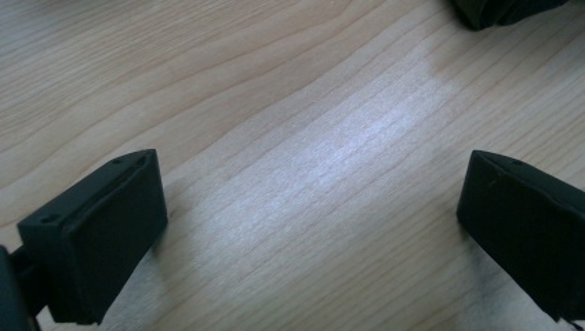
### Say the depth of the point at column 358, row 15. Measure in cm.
about 13.3 cm

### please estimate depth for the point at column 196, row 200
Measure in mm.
about 100 mm

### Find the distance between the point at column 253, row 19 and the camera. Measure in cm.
about 13.1 cm

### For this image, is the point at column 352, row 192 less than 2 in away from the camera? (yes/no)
no

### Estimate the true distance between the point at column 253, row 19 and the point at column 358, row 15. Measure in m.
about 0.046 m

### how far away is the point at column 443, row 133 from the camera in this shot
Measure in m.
about 0.111 m

